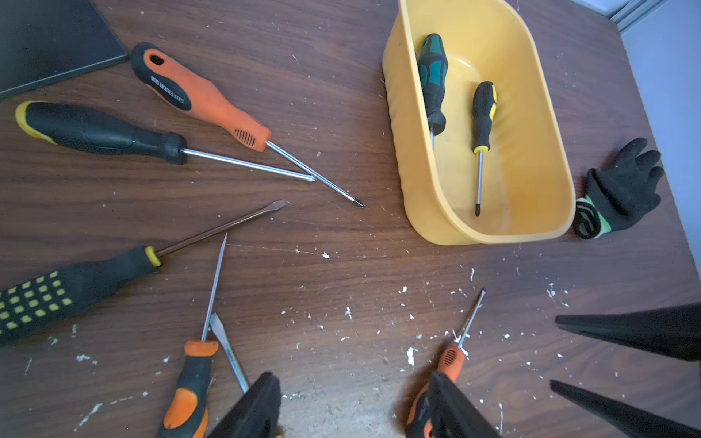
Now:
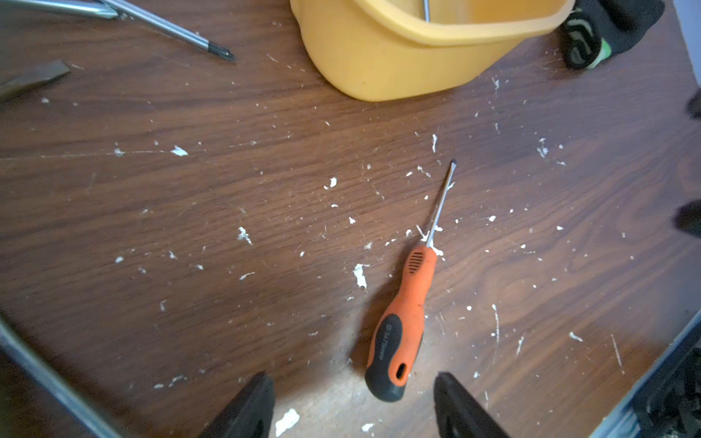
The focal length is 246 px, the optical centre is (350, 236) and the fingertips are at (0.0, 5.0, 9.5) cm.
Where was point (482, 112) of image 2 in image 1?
[508, 258]
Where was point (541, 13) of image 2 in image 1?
[549, 228]
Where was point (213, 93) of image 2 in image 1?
[349, 225]
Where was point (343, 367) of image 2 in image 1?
[389, 419]
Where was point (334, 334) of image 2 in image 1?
[388, 393]
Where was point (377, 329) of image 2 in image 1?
[418, 398]
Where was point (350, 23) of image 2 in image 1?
[432, 211]
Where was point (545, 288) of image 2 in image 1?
[543, 402]
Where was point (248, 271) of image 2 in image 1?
[346, 335]
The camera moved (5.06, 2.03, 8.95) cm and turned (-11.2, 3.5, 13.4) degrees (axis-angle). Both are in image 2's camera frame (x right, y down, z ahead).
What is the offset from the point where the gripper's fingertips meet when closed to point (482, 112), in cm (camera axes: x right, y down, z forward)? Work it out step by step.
Same point in image 1: (508, 258)
Lens distortion: small, but non-square pixels can throw off triangulation
Depth ≈ 20.1 cm
Right of the camera ≈ 10.8 cm
Down from the camera ≈ -9.5 cm
Offset = (right, down, depth) - fingertips = (10.8, -9.5, 20.1) - (0.0, 5.0, 9.5) = (10.8, -14.5, 10.6) cm
If I closed now, would that point be between the fingertips? no
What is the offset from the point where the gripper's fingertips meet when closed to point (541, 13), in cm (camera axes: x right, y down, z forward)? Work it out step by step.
Same point in image 1: (549, 228)
Lens distortion: small, but non-square pixels can throw off triangulation
Depth ≈ 15.3 cm
Right of the camera ≈ 11.8 cm
Down from the camera ≈ -13.0 cm
Offset = (right, down, depth) - fingertips = (11.8, -13.0, 15.3) - (0.0, 5.0, 9.5) = (11.8, -18.0, 5.8) cm
If I closed now, would that point be between the fingertips? no
